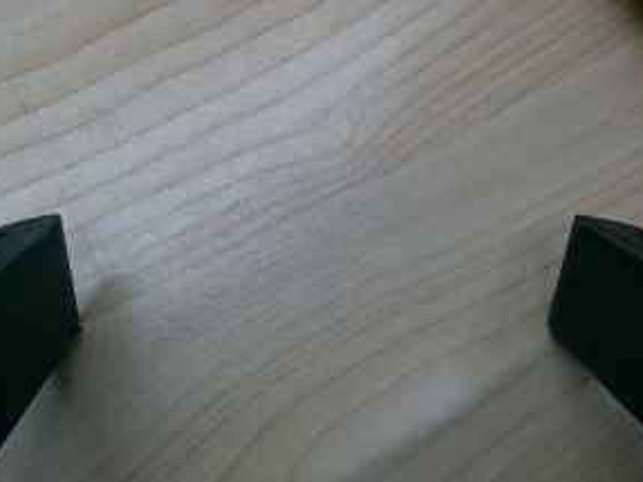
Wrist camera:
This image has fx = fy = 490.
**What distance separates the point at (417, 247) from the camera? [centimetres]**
10.2cm.

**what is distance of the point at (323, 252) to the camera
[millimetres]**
100mm.

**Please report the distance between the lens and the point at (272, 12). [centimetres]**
12.5cm.

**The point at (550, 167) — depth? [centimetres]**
11.3cm.

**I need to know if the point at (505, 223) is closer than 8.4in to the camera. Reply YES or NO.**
YES.

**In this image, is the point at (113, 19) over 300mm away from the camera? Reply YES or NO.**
NO.

